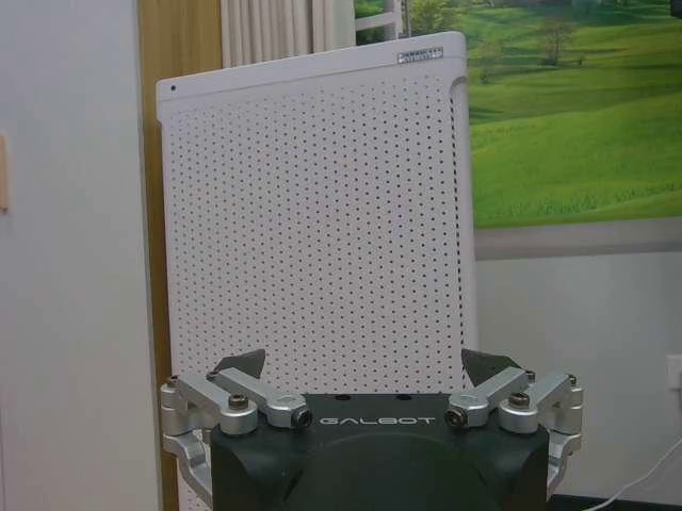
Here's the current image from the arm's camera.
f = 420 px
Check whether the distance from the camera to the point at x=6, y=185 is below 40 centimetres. No
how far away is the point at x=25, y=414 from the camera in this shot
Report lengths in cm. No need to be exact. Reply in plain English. The point at x=25, y=414 sits 88 centimetres from the camera.
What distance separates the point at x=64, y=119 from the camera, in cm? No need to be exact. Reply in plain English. The point at x=64, y=119 has a depth from the camera of 84 centimetres.
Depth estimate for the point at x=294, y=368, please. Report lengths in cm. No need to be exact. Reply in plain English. From where the picture was taken, the point at x=294, y=368 is about 71 centimetres away.
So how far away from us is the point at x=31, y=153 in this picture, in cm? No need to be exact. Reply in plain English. The estimated depth of the point at x=31, y=153 from the camera is 86 centimetres.
